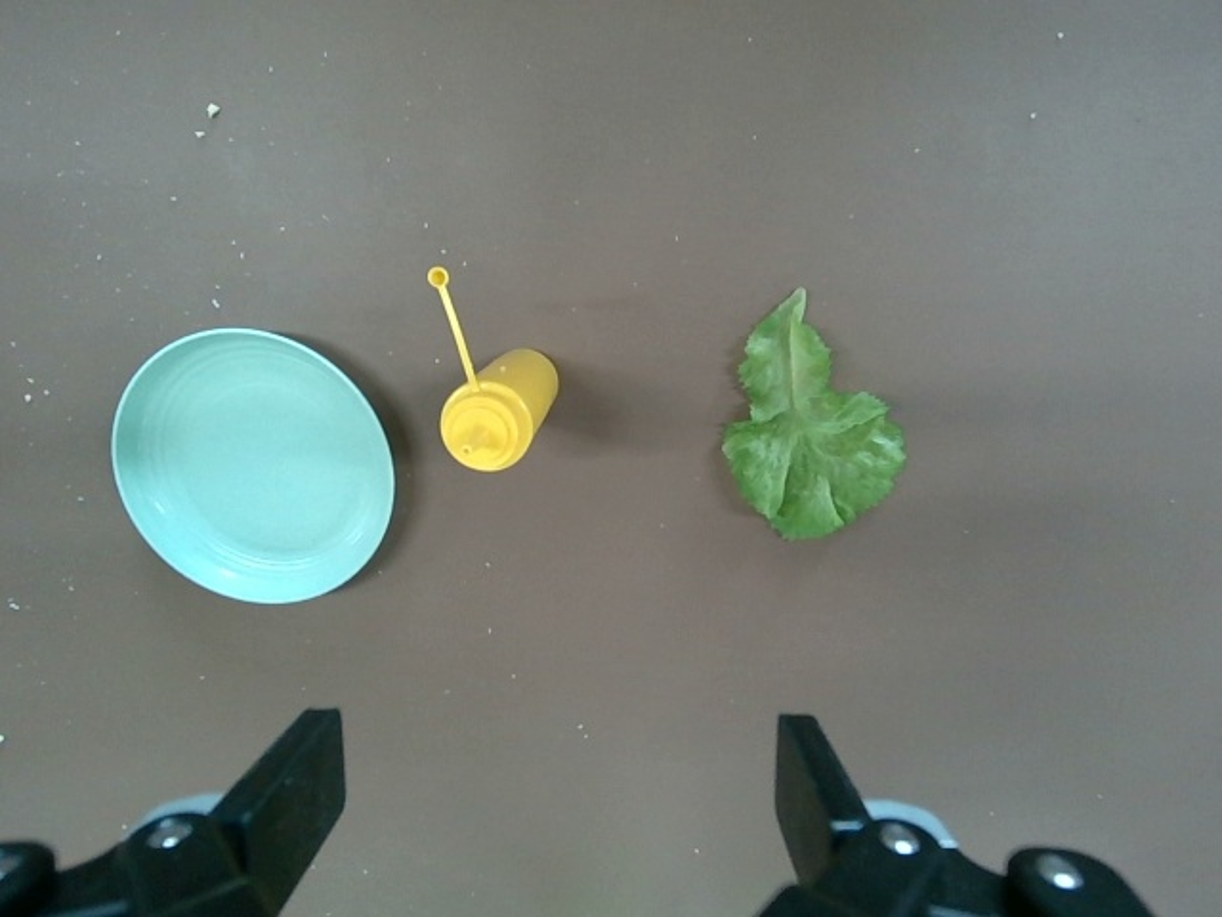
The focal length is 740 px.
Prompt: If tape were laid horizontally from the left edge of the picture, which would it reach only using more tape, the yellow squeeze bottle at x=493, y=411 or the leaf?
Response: the leaf

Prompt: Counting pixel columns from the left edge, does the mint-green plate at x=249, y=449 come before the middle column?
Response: yes

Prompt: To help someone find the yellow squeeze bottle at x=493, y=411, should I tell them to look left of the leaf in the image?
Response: yes

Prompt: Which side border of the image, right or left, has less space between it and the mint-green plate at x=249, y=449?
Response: left

